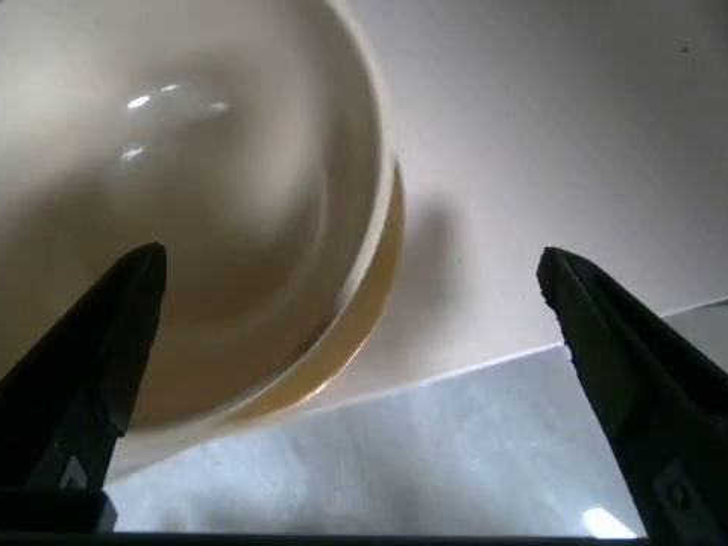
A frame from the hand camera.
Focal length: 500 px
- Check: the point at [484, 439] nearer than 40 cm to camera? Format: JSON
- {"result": false}
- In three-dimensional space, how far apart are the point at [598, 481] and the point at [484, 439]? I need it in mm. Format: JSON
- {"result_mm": 125}
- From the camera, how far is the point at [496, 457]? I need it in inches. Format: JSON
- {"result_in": 23.0}
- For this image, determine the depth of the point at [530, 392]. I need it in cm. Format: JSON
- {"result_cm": 58.7}
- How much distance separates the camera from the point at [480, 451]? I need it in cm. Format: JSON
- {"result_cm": 58.7}
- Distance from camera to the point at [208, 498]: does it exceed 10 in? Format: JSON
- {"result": true}
